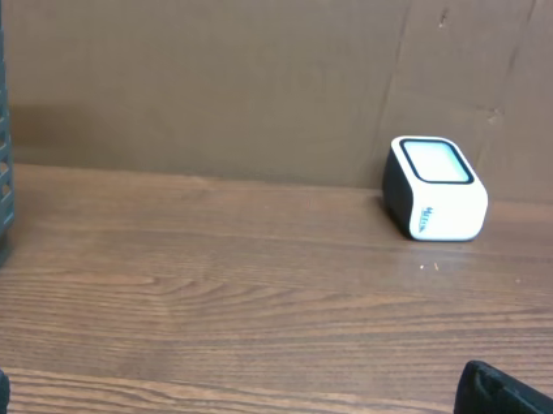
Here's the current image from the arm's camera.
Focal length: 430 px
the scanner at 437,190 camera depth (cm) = 47.0
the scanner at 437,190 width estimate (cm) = 11.9
